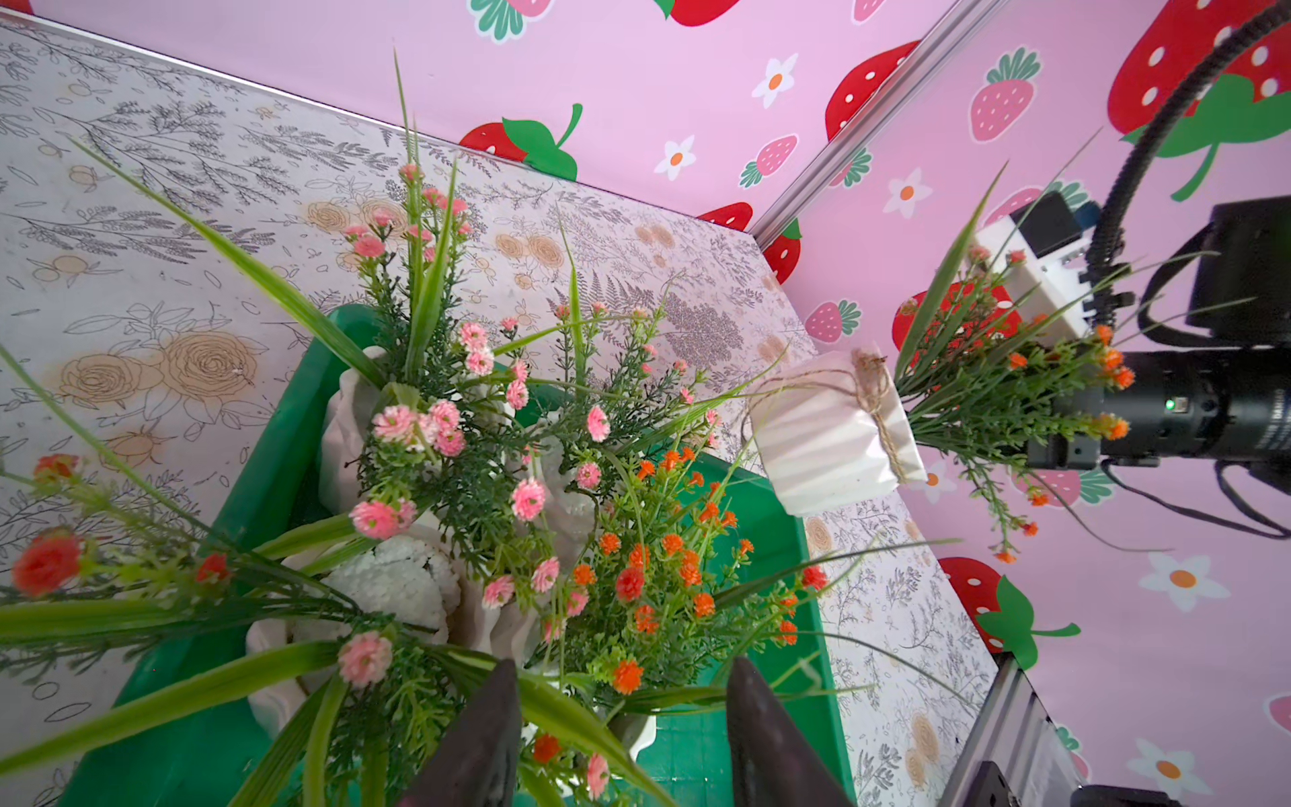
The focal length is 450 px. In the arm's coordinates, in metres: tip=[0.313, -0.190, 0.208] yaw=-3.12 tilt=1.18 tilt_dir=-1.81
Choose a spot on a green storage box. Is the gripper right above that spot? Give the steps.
Green storage box: at (185, 763)
Spot straight below the gripper: (552, 698)
Offset right in the picture ≈ -0.093 m
Offset up in the picture ≈ -0.012 m
Picture right, in the arm's axes = (cos(yaw), sin(yaw)) = (cos(-3.12), sin(-3.12)) = (-1.000, -0.022)
Picture up, in the arm's axes = (-sin(yaw), cos(yaw)) = (0.022, -1.000)
Move = offset right × picture right + offset up × picture up = -0.093 × (-1.000, -0.022) + (-0.012) × (0.022, -1.000) = (0.093, 0.014) m
Target = tip + move = (0.313, -0.190) + (0.093, 0.014) = (0.406, -0.176) m
Distance to move = √(0.093² + 0.014²) = 0.094 m
Lined up (within 0.02 m)? 0.094 ≥ 0.02, so no
